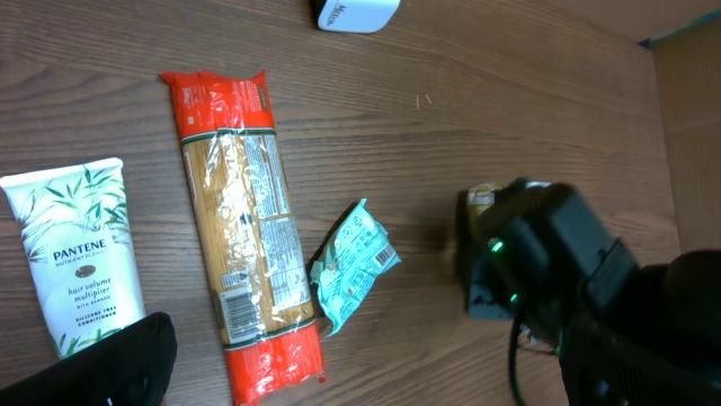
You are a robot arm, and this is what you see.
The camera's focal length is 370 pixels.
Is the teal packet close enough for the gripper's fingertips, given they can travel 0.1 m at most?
No
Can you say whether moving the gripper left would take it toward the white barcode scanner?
Yes
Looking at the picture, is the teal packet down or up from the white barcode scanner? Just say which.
Down
